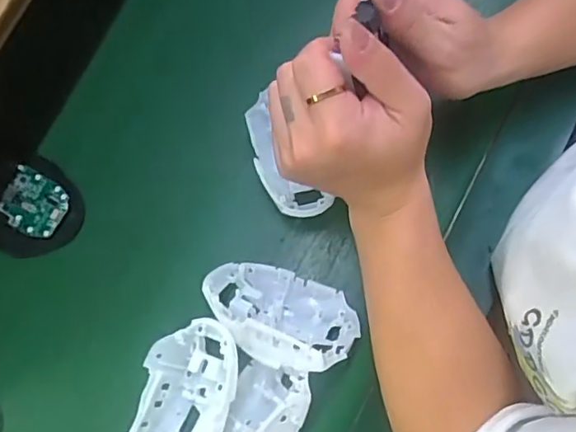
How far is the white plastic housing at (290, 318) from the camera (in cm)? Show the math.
Edge pixels: (201, 287), (351, 347)
Real span ~ 11.8 cm
Apparent span = sqrt((351 - 201)**2 + (347 - 287)**2) = 162 px
Focal length ~ 580 px
Distance from the camera = focal length * real span / apparent span = 580 * 11.8 / 162 = 42.2 cm
